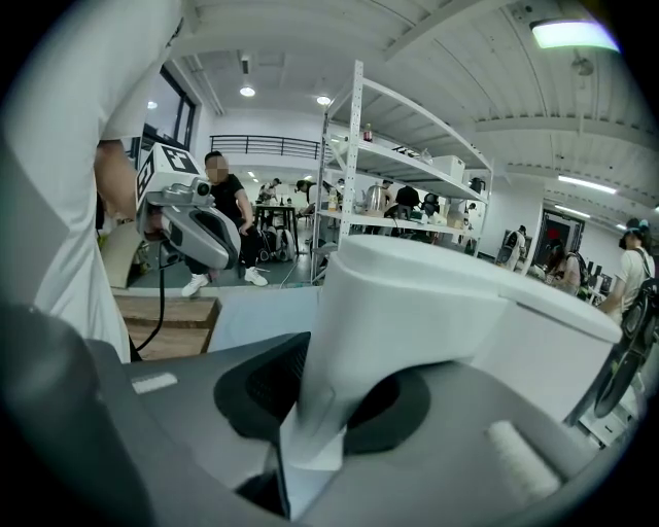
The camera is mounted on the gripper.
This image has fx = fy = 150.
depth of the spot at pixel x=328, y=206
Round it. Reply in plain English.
The spot at pixel x=328, y=206 has a depth from the camera of 1.4 m.
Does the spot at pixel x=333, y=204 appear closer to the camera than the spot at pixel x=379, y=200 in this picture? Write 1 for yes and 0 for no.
0
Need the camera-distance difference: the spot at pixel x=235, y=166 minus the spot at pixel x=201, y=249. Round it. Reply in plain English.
The range offset of the spot at pixel x=235, y=166 beyond the spot at pixel x=201, y=249 is 5.4 m.
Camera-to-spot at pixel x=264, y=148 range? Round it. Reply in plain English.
From the viewpoint of this photo, the spot at pixel x=264, y=148 is 5.4 m away.
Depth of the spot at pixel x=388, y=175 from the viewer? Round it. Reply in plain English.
Seen from the camera, the spot at pixel x=388, y=175 lies at a depth of 1.4 m.
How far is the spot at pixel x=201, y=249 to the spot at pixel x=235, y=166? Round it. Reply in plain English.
The real-world distance between the spot at pixel x=201, y=249 and the spot at pixel x=235, y=166 is approximately 7.6 m.
